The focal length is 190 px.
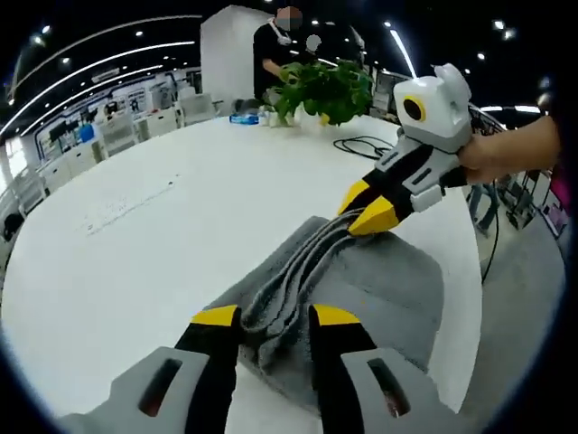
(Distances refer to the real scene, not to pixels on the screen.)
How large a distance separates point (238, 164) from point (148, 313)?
1.156 ft

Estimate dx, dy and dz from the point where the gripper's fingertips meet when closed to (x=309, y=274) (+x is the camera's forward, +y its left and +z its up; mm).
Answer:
(31, -24, 5)

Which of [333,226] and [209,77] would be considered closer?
[333,226]

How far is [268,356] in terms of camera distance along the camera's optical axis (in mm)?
102

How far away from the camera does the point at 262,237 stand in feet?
0.79

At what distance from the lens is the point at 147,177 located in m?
0.37

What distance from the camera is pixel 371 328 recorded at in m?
0.12

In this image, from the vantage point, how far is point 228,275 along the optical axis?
19.4 centimetres

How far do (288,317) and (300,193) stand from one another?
23.1cm

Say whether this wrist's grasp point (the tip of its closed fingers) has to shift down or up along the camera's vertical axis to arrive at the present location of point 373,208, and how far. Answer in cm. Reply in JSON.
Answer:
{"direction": "up", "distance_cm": 6.2}

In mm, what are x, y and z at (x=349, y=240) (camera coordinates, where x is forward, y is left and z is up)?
(181, -66, -20)

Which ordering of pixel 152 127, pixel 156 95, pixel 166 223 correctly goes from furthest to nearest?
pixel 156 95, pixel 152 127, pixel 166 223

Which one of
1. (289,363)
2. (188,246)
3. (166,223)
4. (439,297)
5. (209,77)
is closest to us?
(289,363)

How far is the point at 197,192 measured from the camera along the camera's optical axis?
31.9cm

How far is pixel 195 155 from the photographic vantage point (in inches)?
18.15

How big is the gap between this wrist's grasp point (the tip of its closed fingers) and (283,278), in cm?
3.1

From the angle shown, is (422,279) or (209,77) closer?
(422,279)

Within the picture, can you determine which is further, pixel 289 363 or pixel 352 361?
pixel 289 363

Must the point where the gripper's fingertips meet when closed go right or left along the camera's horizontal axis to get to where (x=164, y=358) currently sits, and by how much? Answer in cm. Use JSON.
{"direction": "left", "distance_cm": 4.2}

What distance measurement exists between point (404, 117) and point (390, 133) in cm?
99.4

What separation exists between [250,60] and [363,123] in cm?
229.5

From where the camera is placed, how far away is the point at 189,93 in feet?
7.87

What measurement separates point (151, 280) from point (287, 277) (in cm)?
15.8

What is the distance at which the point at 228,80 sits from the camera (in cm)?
245.3

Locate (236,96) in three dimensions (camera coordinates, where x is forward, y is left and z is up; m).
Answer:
(2.535, 0.749, 1.975)

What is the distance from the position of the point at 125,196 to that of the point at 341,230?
424mm

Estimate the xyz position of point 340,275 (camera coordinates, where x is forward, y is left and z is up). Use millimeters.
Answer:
(157, -49, -48)
